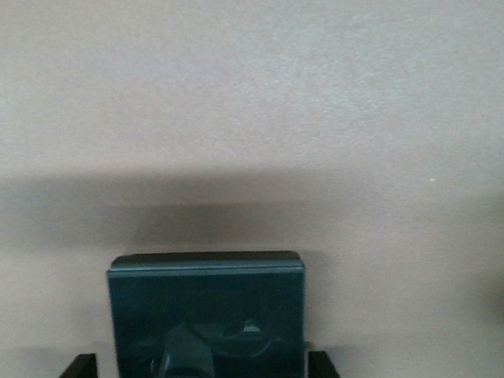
offset fingertips→the black phone seen at column 210, row 345, gripper frame, all three axes
0.4 cm right, then 2.1 cm up, then 3.1 cm back
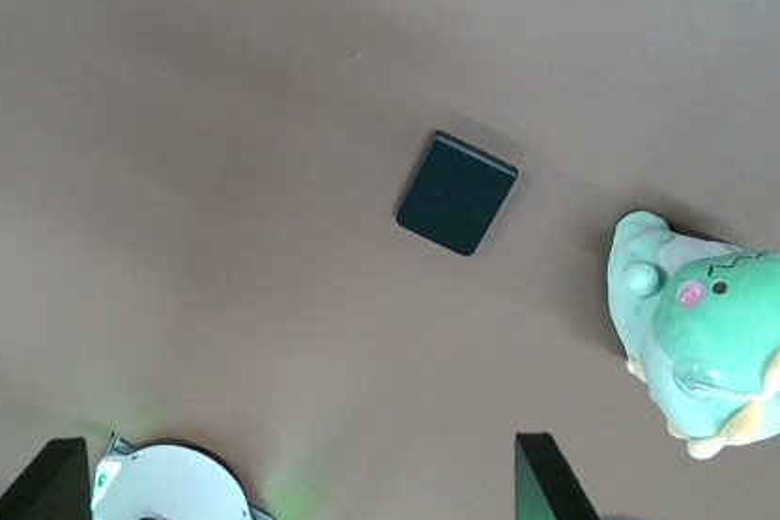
offset fingertips→the phone seen at column 459, row 193, gripper frame, all three axes
10.2 cm right, then 0.4 cm up, then 41.9 cm forward
